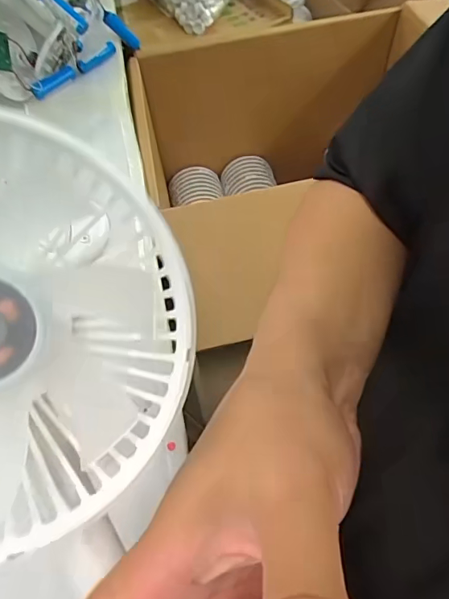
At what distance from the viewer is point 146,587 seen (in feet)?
0.451

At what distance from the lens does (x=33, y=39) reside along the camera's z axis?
65.5 cm

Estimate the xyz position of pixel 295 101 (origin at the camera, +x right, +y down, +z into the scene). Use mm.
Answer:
(136, -376, 877)

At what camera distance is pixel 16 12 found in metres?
0.604

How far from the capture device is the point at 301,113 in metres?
0.900

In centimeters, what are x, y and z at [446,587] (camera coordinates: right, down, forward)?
(11.3, 14.7, 23.5)

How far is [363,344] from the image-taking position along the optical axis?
0.220 meters

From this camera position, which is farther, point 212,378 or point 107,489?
point 212,378

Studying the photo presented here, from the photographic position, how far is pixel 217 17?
957mm

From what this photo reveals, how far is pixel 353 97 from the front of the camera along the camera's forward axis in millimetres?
889

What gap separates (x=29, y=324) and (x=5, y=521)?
58 millimetres

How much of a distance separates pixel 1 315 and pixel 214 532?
0.093 meters

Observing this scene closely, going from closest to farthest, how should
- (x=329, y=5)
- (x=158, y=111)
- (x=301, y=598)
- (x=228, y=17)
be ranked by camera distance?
(x=301, y=598)
(x=158, y=111)
(x=228, y=17)
(x=329, y=5)

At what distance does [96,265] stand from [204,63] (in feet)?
2.385

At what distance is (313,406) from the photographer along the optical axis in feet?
0.497

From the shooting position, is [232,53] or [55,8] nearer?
[55,8]

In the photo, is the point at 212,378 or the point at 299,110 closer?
the point at 212,378

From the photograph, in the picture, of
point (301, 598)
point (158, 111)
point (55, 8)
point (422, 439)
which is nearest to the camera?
point (301, 598)

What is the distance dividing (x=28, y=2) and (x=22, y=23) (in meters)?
0.076

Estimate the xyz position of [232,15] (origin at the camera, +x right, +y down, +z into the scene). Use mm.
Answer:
(16, -588, 954)

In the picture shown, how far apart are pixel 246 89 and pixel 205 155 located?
6.19 inches

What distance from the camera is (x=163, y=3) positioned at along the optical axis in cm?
98.1

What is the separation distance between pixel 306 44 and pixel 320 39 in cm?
2.4
